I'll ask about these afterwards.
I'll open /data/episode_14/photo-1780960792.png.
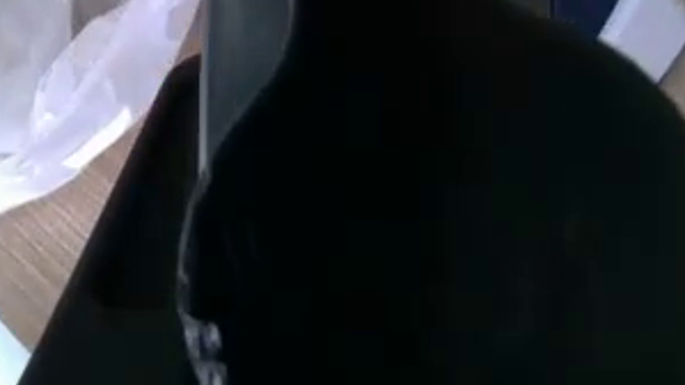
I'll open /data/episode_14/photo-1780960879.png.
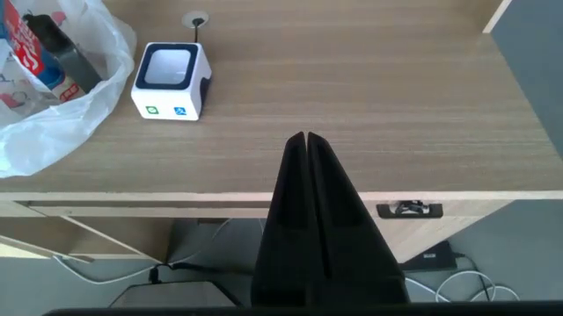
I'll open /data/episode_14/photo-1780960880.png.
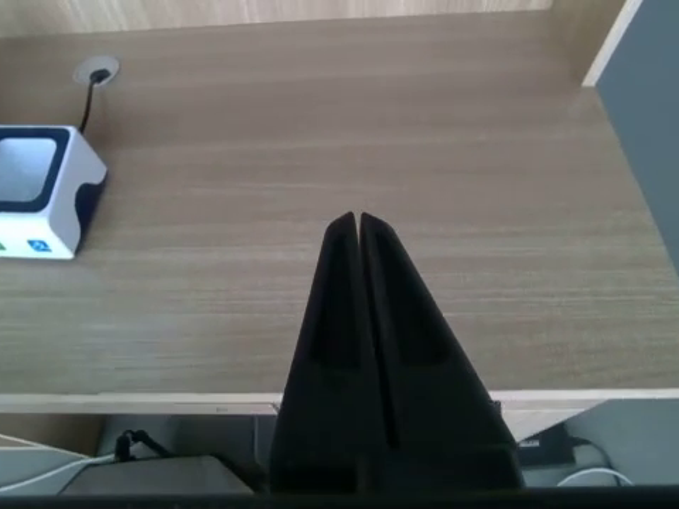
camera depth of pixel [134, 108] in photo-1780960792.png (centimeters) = 26
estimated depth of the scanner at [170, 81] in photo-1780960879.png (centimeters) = 41
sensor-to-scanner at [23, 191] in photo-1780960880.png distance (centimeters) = 37
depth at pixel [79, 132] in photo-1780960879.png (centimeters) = 41
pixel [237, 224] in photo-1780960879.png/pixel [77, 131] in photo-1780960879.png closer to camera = pixel [77, 131] in photo-1780960879.png
